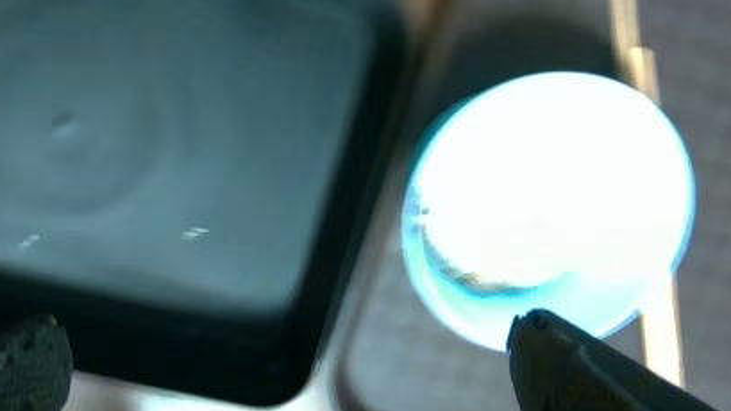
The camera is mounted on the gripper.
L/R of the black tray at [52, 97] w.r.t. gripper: left
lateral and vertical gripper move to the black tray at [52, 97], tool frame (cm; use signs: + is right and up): (-10.2, -2.5)
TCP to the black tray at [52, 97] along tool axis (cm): 16.6
